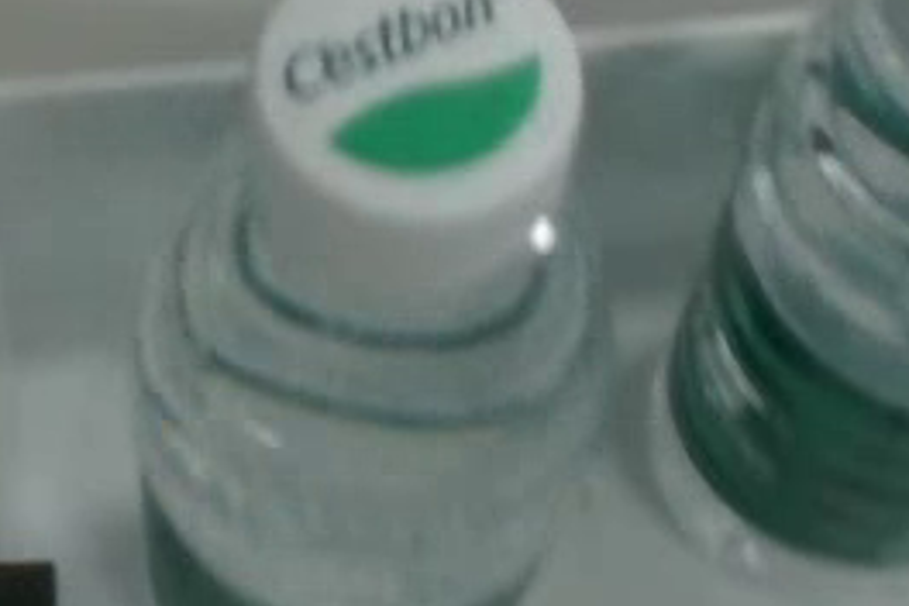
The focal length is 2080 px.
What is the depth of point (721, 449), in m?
0.331
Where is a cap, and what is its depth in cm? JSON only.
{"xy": [418, 67], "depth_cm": 22.6}
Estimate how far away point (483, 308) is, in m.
0.245
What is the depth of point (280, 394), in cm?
25.8
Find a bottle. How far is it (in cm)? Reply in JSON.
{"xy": [373, 321], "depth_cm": 24.2}
